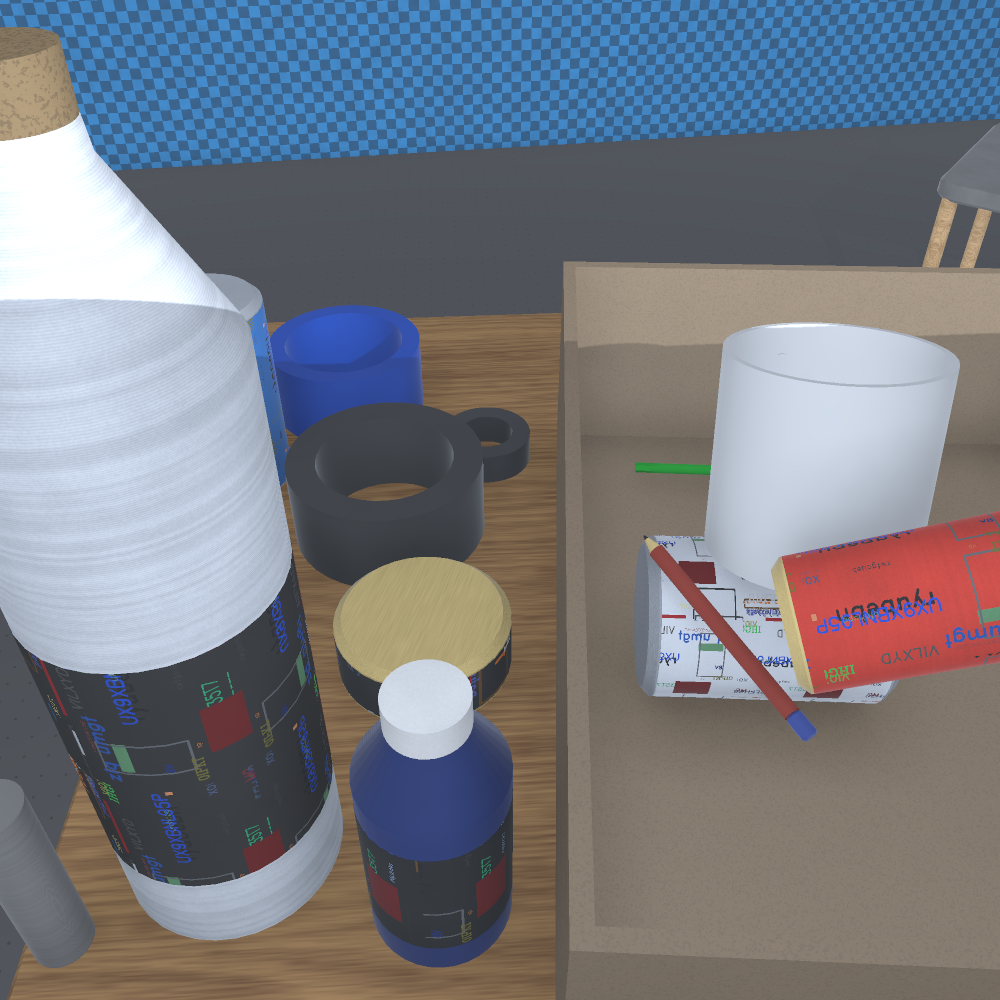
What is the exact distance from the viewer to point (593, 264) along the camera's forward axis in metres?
0.556

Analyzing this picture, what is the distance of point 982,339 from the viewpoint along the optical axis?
0.570 metres

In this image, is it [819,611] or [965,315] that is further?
[965,315]

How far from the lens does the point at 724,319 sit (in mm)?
570

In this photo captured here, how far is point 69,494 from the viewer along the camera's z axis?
9.26 inches

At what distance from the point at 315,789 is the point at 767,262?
2.365 metres

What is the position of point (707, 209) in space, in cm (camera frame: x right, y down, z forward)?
(58.7, -82.2, 274.9)

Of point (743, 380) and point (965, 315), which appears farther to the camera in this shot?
point (965, 315)

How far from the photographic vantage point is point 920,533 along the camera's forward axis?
0.351 m

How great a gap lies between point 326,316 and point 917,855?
47.4 centimetres

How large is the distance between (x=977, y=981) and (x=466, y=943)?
17.8cm

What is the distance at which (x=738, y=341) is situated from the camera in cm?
42.1

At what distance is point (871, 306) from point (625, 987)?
0.425 metres

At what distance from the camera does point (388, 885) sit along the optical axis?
33.7 centimetres

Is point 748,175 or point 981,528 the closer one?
point 981,528

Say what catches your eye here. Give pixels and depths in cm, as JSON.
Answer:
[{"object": "mug", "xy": [823, 440], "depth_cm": 36.7}]

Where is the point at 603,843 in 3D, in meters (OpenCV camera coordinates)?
(0.043, 0.142, 0.402)

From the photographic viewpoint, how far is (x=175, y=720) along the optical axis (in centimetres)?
29.2
